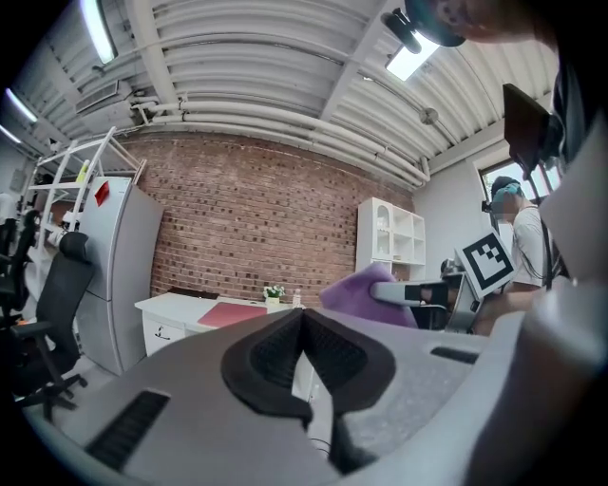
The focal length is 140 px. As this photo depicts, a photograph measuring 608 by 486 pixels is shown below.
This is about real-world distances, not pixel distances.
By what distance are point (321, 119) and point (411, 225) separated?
171.0 cm

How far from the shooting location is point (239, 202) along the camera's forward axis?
135.1cm

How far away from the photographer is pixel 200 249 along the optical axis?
3.908ft

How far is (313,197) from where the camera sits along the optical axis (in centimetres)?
158.7

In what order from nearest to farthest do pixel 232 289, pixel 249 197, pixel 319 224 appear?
1. pixel 232 289
2. pixel 249 197
3. pixel 319 224

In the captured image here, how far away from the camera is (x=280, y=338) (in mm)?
77

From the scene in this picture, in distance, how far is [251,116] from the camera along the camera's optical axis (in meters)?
1.207

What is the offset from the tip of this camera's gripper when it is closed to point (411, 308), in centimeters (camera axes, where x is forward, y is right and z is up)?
(5.6, 15.1, -4.6)

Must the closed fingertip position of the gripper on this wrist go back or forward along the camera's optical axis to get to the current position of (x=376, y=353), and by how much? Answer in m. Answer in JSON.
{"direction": "back", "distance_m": 0.061}

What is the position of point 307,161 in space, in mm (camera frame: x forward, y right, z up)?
(1636, 66, 973)

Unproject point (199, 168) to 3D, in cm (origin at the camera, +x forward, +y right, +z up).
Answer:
(125.7, -111.1, 78.1)

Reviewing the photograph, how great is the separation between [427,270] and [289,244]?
2107 mm

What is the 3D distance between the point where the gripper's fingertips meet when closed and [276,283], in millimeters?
1324

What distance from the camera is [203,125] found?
3.762ft

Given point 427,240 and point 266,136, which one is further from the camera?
point 427,240

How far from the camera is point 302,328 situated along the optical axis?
0.099 metres

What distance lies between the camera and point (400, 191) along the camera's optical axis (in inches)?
82.76

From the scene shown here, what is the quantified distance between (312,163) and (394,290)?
5.903 feet

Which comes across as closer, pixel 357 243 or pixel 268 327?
pixel 268 327

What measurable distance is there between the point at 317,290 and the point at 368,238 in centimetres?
76.9

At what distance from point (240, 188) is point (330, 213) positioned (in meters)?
1.016

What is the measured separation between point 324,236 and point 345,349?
4.994 feet

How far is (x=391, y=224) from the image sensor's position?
145.9 cm

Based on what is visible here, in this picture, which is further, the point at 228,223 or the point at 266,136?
the point at 266,136

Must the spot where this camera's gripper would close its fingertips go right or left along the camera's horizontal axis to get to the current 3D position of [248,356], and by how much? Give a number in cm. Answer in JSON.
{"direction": "left", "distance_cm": 3.1}

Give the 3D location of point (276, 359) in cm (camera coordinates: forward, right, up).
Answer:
(7.2, -1.5, -7.3)

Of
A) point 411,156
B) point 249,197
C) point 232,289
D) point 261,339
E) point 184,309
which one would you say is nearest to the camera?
point 261,339
